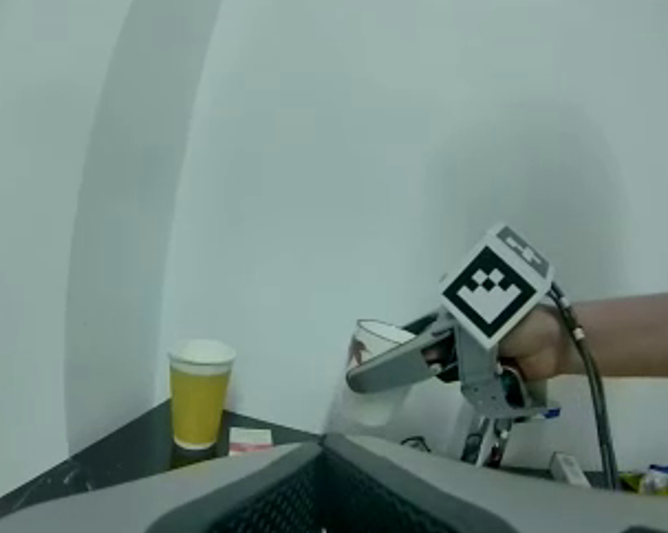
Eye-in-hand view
Q: I need the actual distance from the spot at pixel [364, 247] to the spot at pixel [201, 287], not the on-screen one. Measure in cm.
A: 27.4 centimetres.
Q: I need the actual distance from the spot at pixel [47, 468] to the spot at pixel [514, 58], not the on-screen one. Measure in cm.
A: 97.8 centimetres.
Q: I need the actual distance from the spot at pixel [80, 69] to the spot at pixel [155, 331], not the on-screen one. Measure in cm.
A: 41.5 centimetres.
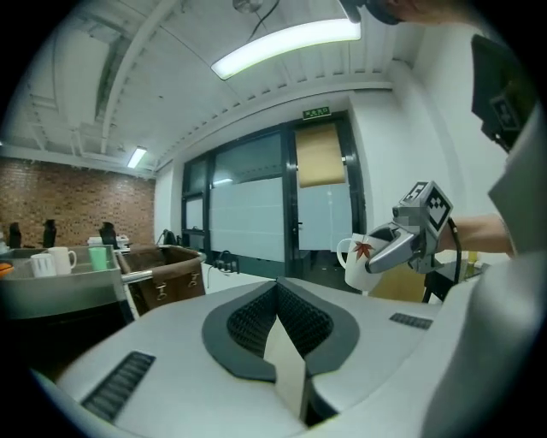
Q: I need the actual distance from the spot at pixel [360, 255] to the spot at pixel [214, 124], not the on-screen one. Measure in cm.
A: 250.2 centimetres.
Q: I need the actual distance from the spot at pixel [256, 256] to the spot at pixel [296, 167], not the on-screen one. Measure in cm.
A: 136.2 centimetres.
Q: I need the actual distance from the spot at pixel [261, 162] to the spot at pixel [307, 162], not the on-screen one. Measure in cm.
A: 69.3 centimetres.
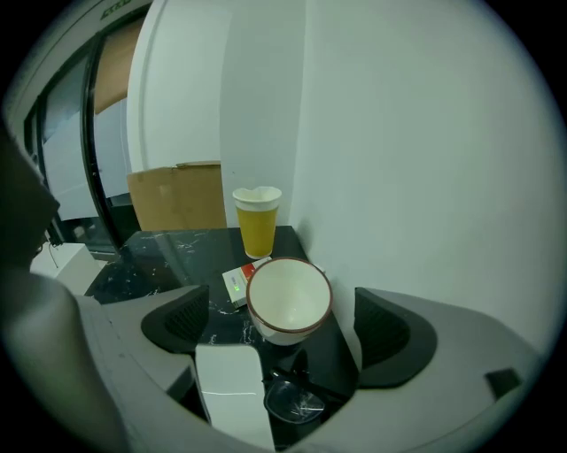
Q: I need the actual distance from the spot at pixel [336, 164] to the spot at pixel [388, 203], not the on-screen one. Measure in cm.
A: 10.6 centimetres.
Q: I need the actual distance from the spot at pixel [205, 249] to the spot at pixel [227, 210], not the on-screen one. Measure in cm.
A: 14.5 centimetres.
Q: I need the actual distance from the spot at pixel [352, 337] to the spot at pixel [207, 281], not the on-screen one. Measure in cm.
A: 25.4 centimetres.
